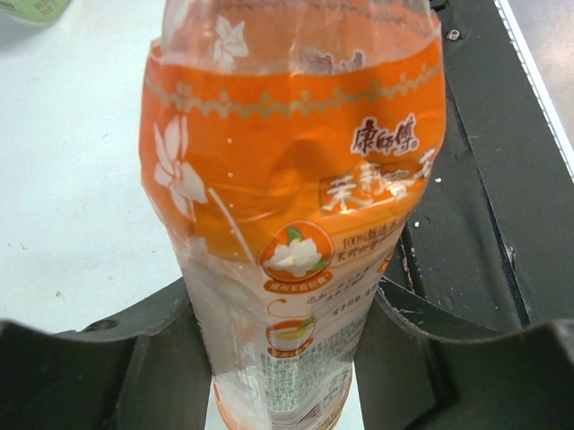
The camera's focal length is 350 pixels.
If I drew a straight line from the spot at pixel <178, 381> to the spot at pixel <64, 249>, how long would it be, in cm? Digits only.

27

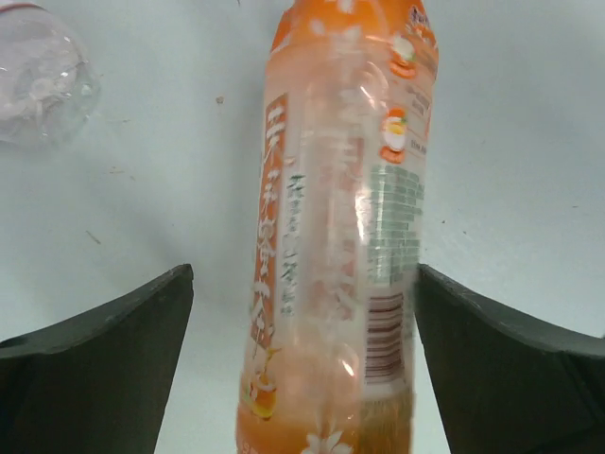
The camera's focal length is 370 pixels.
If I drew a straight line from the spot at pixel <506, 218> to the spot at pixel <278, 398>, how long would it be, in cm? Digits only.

17

